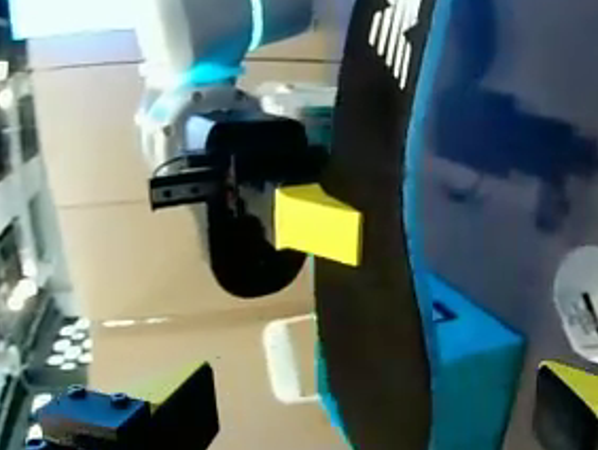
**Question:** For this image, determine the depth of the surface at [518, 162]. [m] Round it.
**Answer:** 0.45 m.

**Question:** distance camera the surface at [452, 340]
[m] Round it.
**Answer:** 0.47 m.

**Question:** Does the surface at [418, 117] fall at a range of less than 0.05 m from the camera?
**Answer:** No.

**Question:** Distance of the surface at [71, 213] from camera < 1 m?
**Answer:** No.

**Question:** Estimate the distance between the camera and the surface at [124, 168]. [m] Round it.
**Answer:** 2.24 m.

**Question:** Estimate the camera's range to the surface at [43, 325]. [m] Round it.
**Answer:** 6.66 m.

